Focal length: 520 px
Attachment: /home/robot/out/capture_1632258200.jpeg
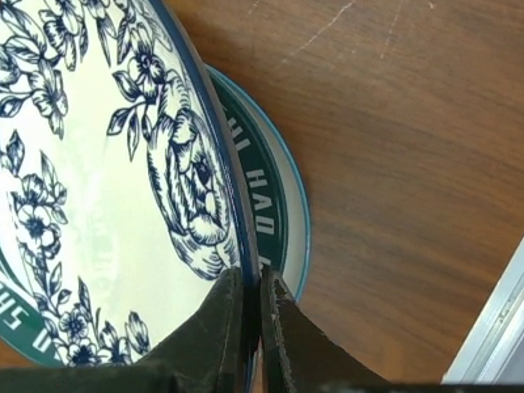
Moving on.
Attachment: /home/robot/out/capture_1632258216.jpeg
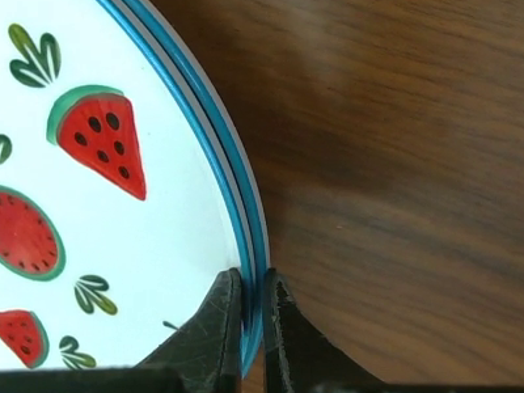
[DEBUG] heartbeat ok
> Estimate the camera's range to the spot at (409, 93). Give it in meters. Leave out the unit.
0.16
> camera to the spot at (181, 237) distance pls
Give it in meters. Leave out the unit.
0.17
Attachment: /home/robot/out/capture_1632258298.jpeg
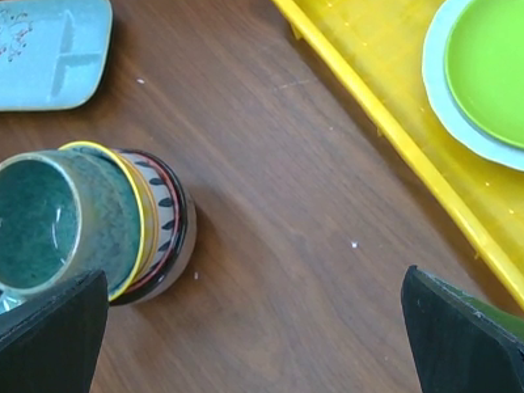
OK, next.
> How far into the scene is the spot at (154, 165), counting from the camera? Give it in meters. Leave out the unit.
0.41
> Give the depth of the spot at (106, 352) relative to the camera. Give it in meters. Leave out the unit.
0.46
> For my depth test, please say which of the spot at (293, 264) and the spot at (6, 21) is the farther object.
spot at (6, 21)
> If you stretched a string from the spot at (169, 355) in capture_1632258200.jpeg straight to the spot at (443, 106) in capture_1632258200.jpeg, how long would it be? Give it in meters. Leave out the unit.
0.24
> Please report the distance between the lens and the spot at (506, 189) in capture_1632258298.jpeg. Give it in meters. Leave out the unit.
0.39
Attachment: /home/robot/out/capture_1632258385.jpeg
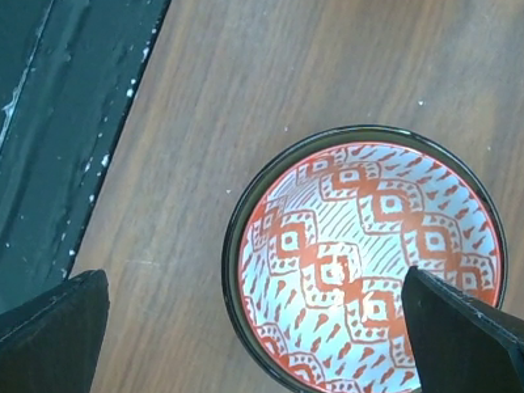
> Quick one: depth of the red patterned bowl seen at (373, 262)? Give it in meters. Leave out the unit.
0.28
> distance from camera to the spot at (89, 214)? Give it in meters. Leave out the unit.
0.30
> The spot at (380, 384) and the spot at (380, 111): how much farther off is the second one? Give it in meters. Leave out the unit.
0.06
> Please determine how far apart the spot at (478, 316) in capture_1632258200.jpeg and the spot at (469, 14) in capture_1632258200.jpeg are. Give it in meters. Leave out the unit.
0.17
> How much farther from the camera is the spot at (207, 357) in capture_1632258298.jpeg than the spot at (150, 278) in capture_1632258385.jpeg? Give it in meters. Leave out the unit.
0.13
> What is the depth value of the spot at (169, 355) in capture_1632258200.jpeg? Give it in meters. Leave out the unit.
0.08
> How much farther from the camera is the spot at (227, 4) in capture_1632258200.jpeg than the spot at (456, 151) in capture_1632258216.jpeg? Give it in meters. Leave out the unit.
0.12
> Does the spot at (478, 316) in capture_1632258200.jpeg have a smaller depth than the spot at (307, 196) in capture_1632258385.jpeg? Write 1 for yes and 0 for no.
0
